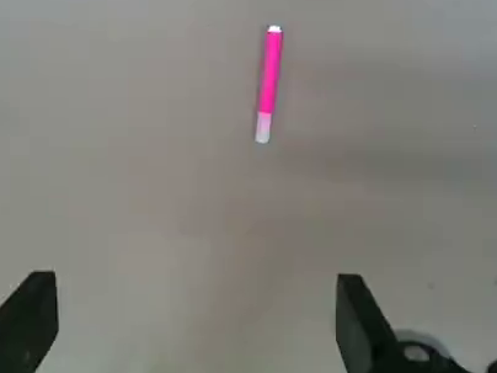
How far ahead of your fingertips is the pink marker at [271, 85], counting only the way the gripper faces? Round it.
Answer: around 39 cm
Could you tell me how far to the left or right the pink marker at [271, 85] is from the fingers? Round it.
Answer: 5 cm right
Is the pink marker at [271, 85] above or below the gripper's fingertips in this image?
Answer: above
